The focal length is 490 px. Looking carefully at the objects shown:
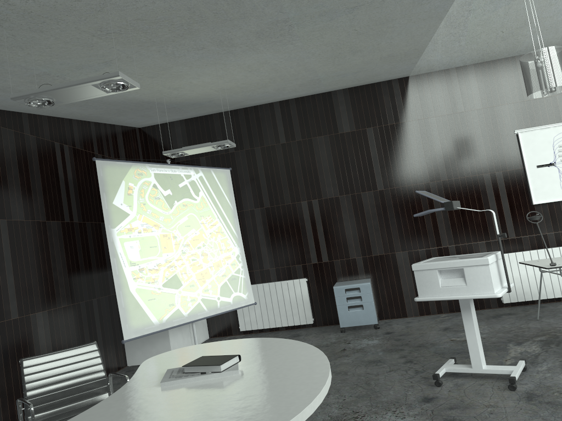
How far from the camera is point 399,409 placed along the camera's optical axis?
131 inches

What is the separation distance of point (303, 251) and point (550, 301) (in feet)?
10.7

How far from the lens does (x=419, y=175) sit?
6.59m

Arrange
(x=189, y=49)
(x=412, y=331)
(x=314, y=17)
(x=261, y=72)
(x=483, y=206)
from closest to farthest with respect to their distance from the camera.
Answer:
(x=314, y=17)
(x=189, y=49)
(x=261, y=72)
(x=412, y=331)
(x=483, y=206)

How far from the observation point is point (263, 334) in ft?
22.4

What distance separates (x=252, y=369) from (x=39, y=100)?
5.78ft

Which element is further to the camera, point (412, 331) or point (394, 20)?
point (412, 331)

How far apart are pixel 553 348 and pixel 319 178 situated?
3590 mm

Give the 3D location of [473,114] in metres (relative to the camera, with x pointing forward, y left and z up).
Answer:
(6.52, -2.58, 1.28)

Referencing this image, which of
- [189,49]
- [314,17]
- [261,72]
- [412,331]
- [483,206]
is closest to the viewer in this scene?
[314,17]

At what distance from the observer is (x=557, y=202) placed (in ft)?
20.5

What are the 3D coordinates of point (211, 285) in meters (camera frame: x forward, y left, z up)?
(5.70, 0.82, -0.88)

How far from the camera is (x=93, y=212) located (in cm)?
575

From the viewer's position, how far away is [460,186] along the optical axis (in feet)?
21.2

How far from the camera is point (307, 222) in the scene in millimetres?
6840

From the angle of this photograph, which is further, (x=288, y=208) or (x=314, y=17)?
(x=288, y=208)

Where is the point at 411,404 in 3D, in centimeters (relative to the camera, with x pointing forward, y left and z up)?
(338, -91, -135)

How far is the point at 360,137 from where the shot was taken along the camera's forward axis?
6.78m

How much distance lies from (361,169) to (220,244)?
2239 millimetres

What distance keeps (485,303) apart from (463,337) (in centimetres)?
155

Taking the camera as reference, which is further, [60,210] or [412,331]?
[412,331]

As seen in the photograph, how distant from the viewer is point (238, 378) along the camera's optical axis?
6.00ft

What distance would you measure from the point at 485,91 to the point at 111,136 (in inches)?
199
